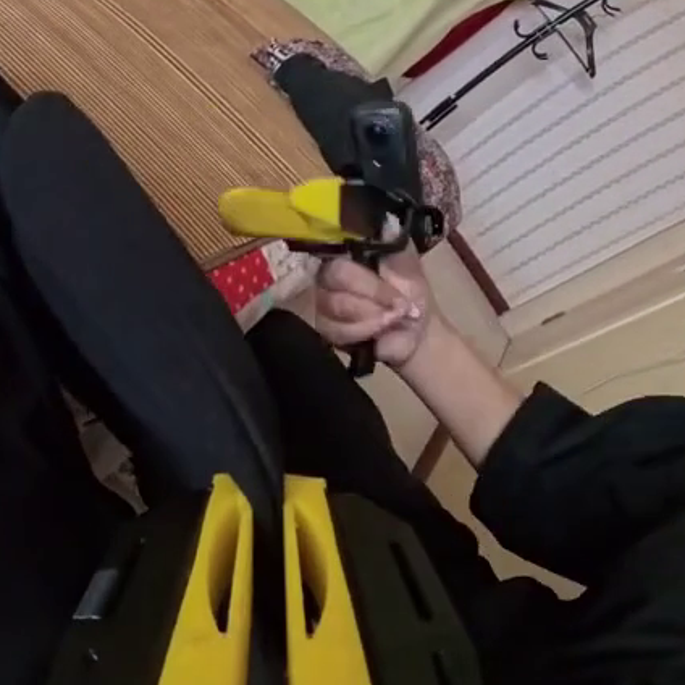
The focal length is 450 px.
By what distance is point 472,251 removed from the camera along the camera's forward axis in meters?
2.64

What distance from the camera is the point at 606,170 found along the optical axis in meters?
2.10

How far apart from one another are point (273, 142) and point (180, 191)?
258 millimetres

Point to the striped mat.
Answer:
[142,44]

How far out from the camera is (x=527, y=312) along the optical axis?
255.2 centimetres

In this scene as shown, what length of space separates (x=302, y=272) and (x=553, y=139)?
2120 mm

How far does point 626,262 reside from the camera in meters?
2.18

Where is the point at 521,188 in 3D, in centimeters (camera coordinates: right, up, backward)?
(93.6, 85.1, -235.2)

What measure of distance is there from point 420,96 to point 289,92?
175.0 cm

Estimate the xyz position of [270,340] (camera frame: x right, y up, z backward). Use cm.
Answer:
(-8.2, 0.4, -53.0)

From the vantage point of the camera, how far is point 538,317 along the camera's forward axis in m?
2.47

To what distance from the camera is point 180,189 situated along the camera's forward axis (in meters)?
0.54

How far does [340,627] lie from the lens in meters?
0.07

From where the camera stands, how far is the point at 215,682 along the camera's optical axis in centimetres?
5.6

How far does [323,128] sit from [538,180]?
1.84 m
